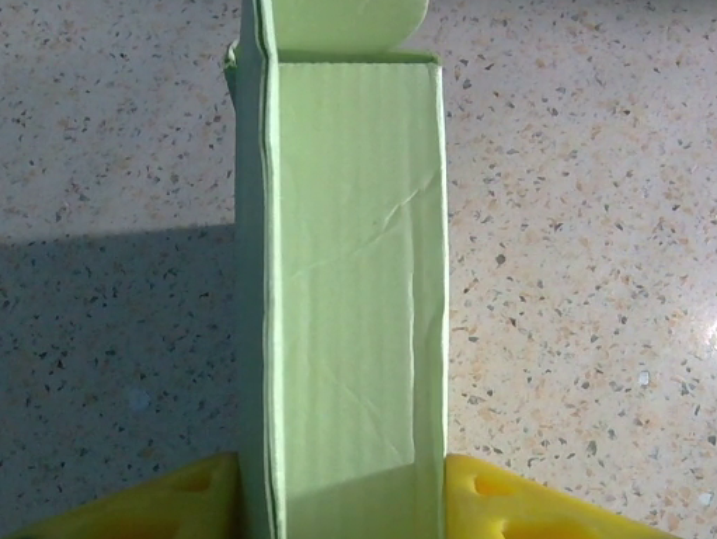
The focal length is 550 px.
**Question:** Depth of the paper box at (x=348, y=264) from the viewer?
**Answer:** 0.081 metres

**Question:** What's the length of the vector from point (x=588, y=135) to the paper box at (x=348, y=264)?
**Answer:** 0.165 metres

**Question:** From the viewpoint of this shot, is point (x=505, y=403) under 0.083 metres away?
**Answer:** no

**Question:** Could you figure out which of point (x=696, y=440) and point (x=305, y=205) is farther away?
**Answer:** point (x=696, y=440)

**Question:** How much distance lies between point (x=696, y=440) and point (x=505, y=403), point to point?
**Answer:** 0.064 metres

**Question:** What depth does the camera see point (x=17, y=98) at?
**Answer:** 0.216 metres

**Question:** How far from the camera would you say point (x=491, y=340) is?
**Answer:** 0.192 metres

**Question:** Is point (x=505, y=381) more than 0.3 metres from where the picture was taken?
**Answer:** no

